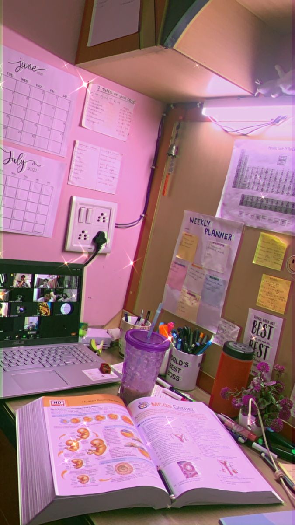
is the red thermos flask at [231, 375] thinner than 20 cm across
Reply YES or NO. YES
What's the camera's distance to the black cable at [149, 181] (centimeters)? 164.2 cm
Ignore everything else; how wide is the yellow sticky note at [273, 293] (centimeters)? 8.2 cm
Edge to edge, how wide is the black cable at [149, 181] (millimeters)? 7 mm
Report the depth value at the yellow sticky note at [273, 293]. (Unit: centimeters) 129.2 cm
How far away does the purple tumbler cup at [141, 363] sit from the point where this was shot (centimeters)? 121.9 cm
